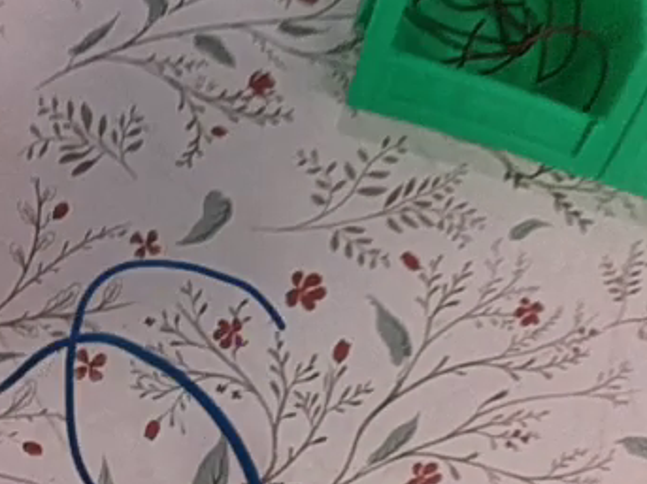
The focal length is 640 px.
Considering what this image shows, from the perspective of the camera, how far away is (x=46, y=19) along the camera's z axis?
0.263 m

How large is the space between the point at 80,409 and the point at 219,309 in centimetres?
7.0

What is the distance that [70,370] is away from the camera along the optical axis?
0.239m

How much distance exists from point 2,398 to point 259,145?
0.151 metres

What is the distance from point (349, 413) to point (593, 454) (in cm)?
12.4

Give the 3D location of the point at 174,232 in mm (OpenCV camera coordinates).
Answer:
(-61, -4, 259)

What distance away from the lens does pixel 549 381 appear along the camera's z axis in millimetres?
282

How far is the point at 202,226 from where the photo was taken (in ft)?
0.859

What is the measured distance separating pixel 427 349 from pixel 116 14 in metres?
0.205

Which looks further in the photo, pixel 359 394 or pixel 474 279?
pixel 474 279

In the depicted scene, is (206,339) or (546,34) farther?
(546,34)

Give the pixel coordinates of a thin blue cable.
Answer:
[132,347]

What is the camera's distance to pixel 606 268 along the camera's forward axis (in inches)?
11.80

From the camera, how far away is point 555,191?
301mm

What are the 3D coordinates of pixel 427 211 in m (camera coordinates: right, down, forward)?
(0.046, -0.013, 0.284)

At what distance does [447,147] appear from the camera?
29.2 cm

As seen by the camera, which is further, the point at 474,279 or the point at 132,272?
the point at 474,279

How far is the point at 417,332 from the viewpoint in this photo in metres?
0.273
